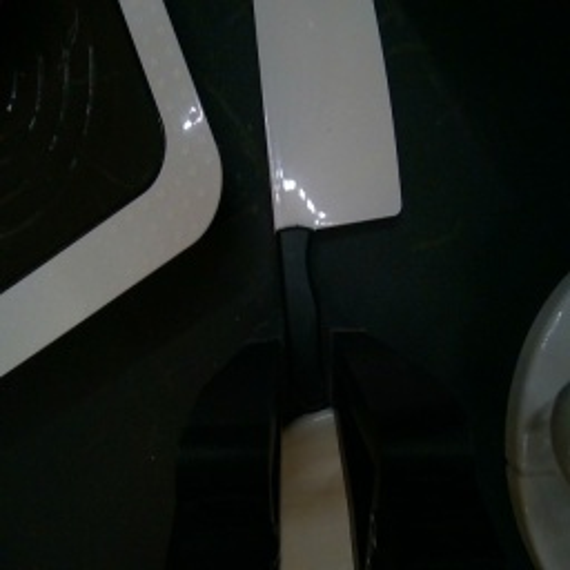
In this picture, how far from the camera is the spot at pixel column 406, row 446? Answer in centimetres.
7.1 centimetres
